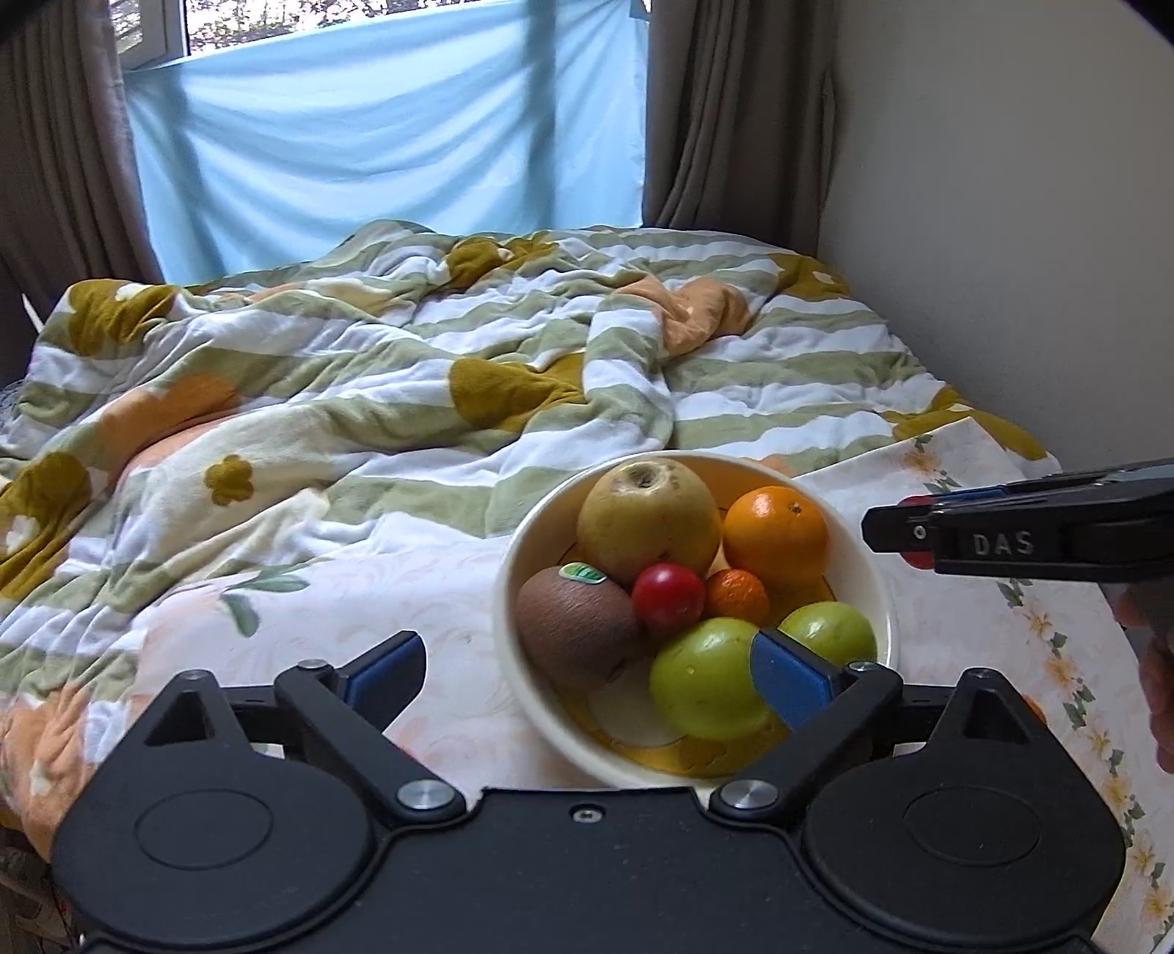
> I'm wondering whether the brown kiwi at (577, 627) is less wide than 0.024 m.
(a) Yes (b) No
b
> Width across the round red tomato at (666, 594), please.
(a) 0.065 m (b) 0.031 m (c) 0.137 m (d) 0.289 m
b
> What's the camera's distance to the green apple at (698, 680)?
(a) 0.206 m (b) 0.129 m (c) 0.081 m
a
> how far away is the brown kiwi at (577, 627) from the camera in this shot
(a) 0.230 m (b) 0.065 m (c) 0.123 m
a
